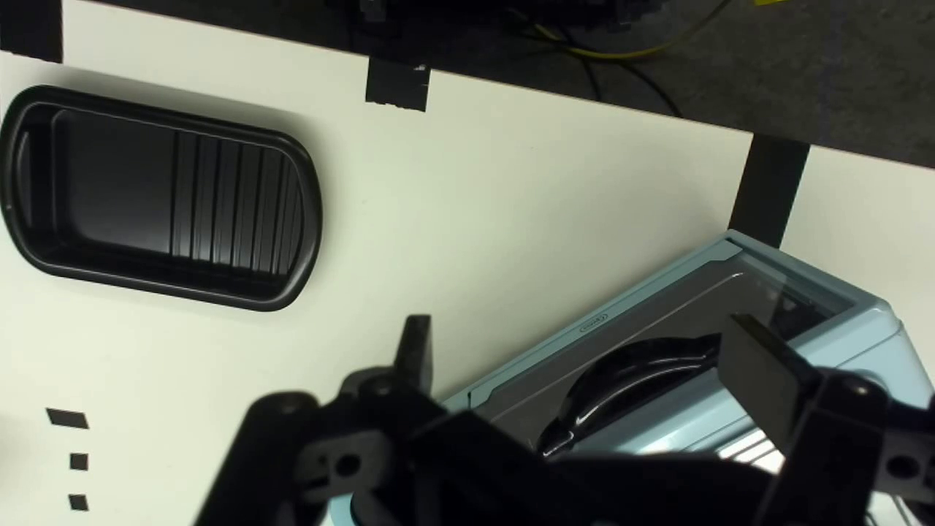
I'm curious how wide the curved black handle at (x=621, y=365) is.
About 0.037 m
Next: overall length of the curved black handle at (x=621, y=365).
About 0.101 m
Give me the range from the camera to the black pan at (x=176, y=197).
About 0.455 m
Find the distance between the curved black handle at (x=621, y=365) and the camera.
About 0.308 m
